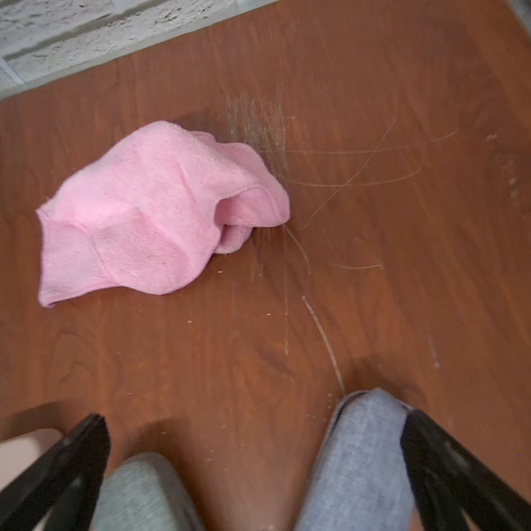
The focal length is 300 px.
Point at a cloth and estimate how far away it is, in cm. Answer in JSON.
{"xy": [175, 196], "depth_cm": 22.9}
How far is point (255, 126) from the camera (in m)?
0.297
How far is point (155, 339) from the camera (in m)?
0.253
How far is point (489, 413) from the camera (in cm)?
20.2
